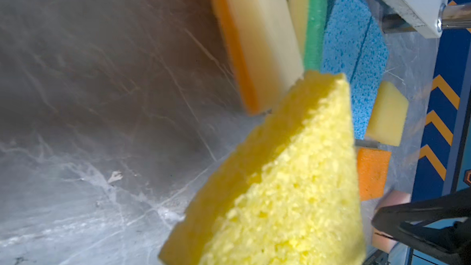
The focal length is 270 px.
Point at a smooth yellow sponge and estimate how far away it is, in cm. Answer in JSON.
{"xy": [389, 110], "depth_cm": 37.5}
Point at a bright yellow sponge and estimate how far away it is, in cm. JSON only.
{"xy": [272, 222], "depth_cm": 8.5}
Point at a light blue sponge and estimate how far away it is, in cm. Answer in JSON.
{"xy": [354, 53], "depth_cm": 29.7}
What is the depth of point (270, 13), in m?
0.16
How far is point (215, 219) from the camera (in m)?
0.07
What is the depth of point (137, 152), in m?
0.16
